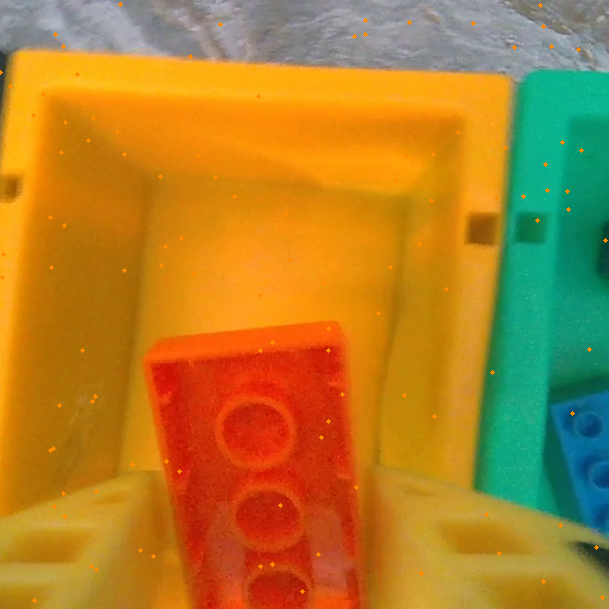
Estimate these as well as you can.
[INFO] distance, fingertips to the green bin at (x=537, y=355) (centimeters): 6.4
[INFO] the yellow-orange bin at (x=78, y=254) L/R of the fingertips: left
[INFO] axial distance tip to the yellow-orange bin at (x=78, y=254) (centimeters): 6.8
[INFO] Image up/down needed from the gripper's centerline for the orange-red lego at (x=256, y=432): up
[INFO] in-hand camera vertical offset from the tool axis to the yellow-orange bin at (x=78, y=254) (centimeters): up 2.3
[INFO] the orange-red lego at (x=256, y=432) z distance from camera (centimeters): 7.9
